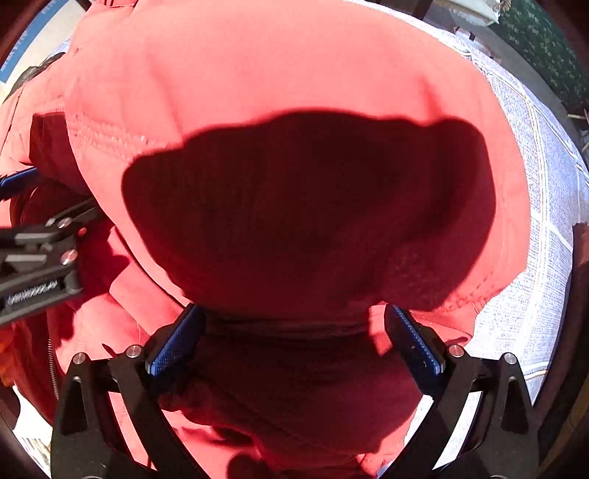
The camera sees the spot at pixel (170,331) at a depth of 7.9 cm.
